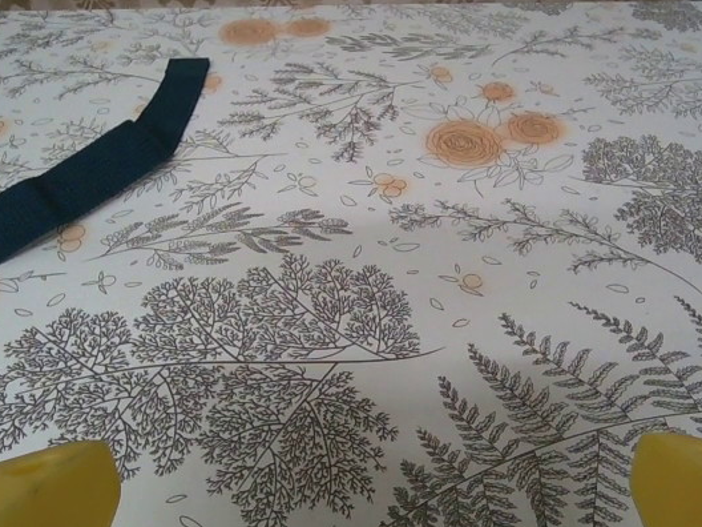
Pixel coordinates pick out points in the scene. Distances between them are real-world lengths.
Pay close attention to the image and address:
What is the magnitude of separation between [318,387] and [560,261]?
11.5cm

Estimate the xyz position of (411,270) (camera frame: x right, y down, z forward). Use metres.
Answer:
(0.025, 0.003, 0.214)

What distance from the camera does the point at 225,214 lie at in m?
0.237

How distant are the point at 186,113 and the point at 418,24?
6.98 inches

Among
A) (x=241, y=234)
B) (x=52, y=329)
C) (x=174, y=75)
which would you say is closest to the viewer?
(x=52, y=329)

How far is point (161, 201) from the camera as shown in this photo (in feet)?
0.800

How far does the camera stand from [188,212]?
0.784 ft

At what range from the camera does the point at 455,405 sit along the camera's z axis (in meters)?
0.175

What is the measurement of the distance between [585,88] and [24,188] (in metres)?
0.301

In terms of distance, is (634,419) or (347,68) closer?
(634,419)

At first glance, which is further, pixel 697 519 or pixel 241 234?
pixel 241 234

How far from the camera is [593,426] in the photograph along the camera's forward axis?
169 millimetres

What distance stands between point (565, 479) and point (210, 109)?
25.1 cm

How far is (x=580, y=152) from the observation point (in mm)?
265

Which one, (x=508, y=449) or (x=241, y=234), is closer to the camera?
(x=508, y=449)

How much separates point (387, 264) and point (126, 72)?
0.722 feet

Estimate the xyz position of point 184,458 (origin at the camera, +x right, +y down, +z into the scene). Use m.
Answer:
(-0.053, 0.062, 0.165)

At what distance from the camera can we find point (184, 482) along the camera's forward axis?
0.526 ft

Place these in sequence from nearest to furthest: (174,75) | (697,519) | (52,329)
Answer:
(697,519) < (52,329) < (174,75)

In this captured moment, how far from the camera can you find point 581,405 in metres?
0.174

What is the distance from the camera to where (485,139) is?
0.273m

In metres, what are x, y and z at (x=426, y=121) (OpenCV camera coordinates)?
(0.041, -0.078, 0.284)

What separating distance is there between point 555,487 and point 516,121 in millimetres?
197
